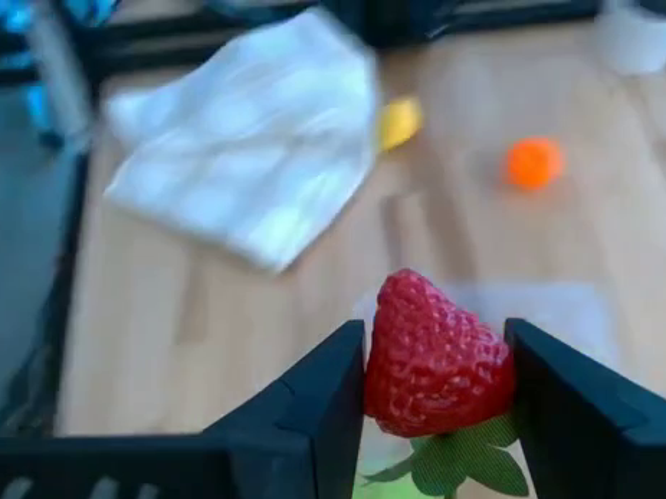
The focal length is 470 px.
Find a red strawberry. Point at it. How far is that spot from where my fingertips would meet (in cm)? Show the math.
Where the fingertips would meet: at (437, 342), depth: about 10.9 cm
Red strawberry: at (439, 378), depth: about 9.0 cm
Ahead = object depth - fingertip depth = 9.0 - 10.9 = -1.9 cm
Right of the fingertips: about -0.1 cm
Down from the fingertips: about 0.4 cm
Straight-line distance = sqrt(ahead^2 + right^2 + down^2) = sqrt((-1.9)^2 + (-0.1)^2 + 0.4^2) = 1.9 cm
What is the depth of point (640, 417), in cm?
6.2
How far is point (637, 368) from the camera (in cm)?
42.7
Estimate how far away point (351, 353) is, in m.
0.086
